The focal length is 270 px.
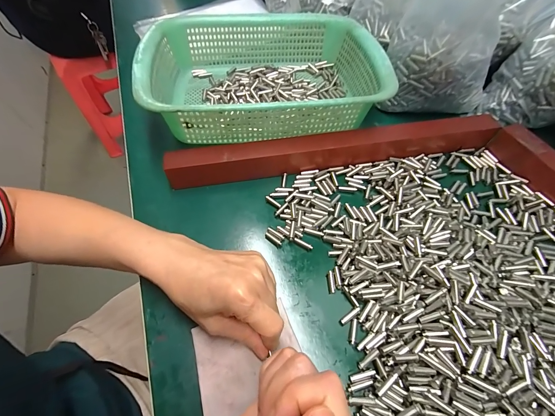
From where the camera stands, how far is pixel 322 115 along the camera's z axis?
0.32 metres

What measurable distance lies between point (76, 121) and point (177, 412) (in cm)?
164.2

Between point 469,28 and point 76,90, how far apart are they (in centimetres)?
138.7

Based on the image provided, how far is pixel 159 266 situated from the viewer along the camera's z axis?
0.22 metres

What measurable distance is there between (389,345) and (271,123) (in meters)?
0.25

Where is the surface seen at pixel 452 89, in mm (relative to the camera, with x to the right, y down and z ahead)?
(219, -148, 339)

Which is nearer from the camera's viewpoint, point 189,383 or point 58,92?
point 189,383

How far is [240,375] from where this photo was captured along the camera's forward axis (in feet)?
0.72

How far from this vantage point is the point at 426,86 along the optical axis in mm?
337

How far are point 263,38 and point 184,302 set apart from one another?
402 millimetres

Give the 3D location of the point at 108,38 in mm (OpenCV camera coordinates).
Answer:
(-616, -617, 988)

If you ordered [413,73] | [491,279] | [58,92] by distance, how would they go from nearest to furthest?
[491,279], [413,73], [58,92]

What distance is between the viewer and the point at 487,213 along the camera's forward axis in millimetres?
299

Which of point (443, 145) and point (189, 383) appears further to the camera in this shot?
point (443, 145)

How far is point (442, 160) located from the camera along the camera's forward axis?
1.118 feet

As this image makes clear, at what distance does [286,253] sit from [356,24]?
1.133ft

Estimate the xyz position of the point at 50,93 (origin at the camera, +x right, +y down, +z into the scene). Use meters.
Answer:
(-1.162, -0.586, 1.387)

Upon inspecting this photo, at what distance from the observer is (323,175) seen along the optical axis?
1.080 feet

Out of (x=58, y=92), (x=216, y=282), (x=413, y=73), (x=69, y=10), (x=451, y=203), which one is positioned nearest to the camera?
(x=216, y=282)

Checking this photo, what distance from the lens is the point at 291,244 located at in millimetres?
285

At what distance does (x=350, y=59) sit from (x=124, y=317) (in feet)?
1.73

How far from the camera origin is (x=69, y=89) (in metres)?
1.15

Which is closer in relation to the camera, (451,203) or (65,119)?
(451,203)
